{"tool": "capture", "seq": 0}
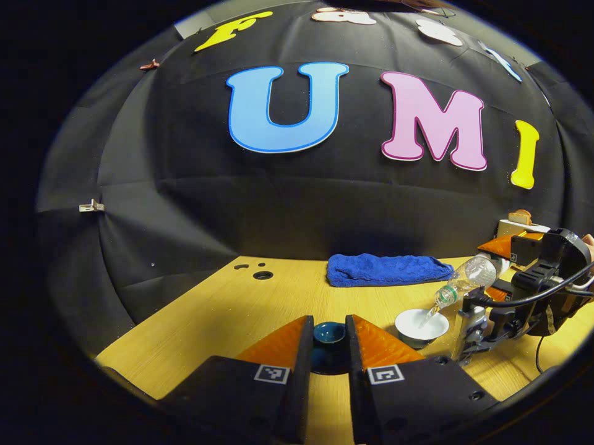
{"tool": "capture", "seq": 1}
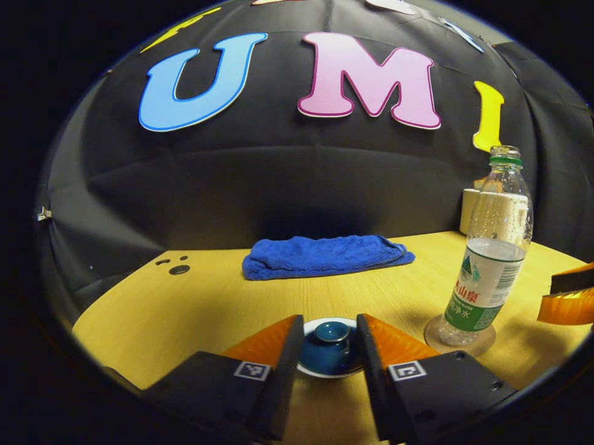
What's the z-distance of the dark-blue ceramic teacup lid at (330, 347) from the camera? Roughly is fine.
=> around 11 cm
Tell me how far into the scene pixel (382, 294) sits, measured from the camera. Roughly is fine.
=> around 26 cm
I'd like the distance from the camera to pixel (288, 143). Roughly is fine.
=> around 38 cm
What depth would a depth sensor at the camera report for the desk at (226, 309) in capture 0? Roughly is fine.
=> around 34 cm
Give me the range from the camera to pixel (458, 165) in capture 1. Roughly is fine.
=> around 38 cm
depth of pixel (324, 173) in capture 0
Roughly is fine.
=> around 49 cm
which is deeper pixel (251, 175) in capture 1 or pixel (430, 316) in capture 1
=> pixel (251, 175) in capture 1
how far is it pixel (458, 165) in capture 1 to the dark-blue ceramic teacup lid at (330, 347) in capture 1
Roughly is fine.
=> around 57 cm
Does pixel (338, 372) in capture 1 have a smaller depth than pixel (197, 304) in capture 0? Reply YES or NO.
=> YES
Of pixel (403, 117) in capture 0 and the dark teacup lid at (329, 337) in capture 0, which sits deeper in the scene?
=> pixel (403, 117) in capture 0
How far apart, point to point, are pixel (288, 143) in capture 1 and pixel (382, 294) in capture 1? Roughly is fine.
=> around 37 cm
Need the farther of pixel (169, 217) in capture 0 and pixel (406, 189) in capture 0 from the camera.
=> pixel (169, 217) in capture 0
